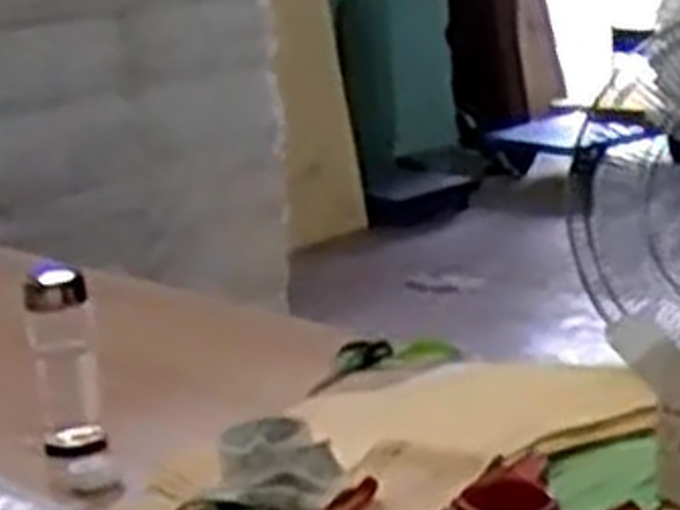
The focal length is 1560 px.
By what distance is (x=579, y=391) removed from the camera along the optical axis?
1.54 metres

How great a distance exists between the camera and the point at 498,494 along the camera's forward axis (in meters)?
1.18

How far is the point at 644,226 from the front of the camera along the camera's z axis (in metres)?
1.67

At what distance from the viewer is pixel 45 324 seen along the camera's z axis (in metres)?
1.43

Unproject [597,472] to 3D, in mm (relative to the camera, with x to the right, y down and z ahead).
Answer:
(214, 181, 1286)

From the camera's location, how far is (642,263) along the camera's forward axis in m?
1.68

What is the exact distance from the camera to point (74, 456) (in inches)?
58.36

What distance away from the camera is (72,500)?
1.38 m

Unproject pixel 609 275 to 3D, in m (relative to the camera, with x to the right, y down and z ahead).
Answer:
(0.293, 0.022, 1.681)

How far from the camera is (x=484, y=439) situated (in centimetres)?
148.3

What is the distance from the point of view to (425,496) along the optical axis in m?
1.24
